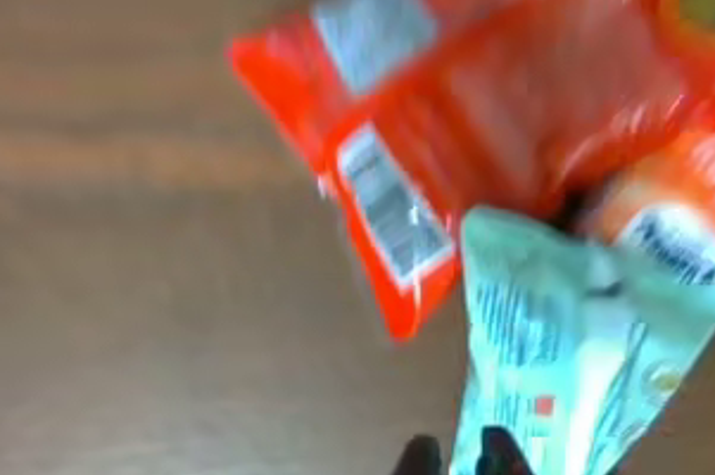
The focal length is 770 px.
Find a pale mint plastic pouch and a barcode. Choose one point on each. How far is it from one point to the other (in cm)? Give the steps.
Pale mint plastic pouch: pixel (590, 328), depth ≈ 21.3 cm
Barcode: pixel (412, 241), depth ≈ 22.5 cm
Offset in the image plane ≈ 5.5 cm
Depth offset = 22.5 − 21.3 = 1.2 cm
Total distance = √(offset in the image plane² + depth offset²) = √(5.5² + 1.2²) = 5.6 cm
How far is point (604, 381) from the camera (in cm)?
20.9
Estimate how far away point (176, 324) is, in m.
0.248
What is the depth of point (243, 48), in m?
0.248
